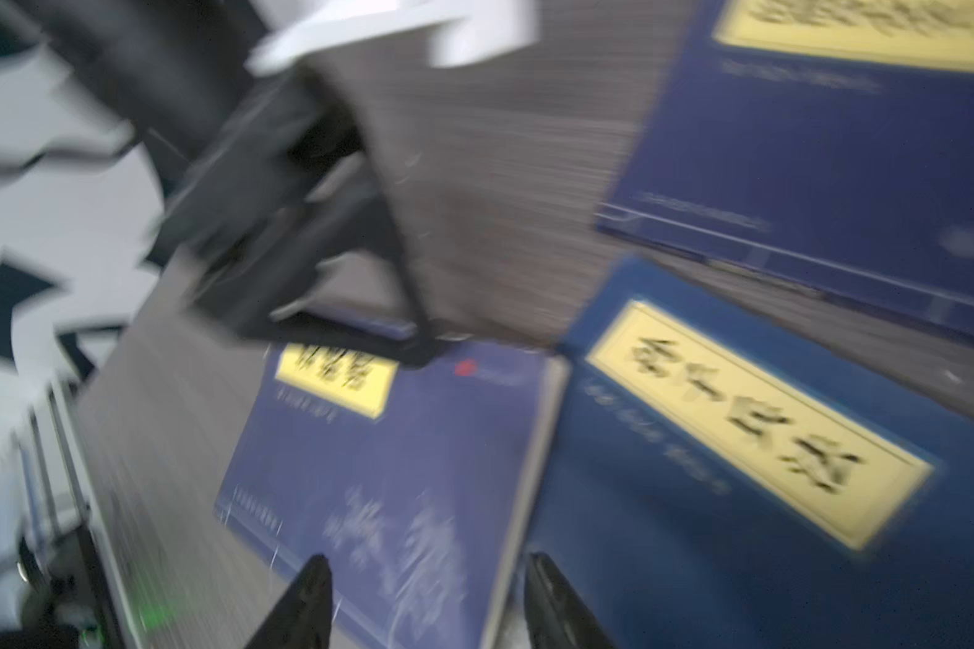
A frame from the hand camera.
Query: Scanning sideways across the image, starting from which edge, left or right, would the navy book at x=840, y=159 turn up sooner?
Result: right
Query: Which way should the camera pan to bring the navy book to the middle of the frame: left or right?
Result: right
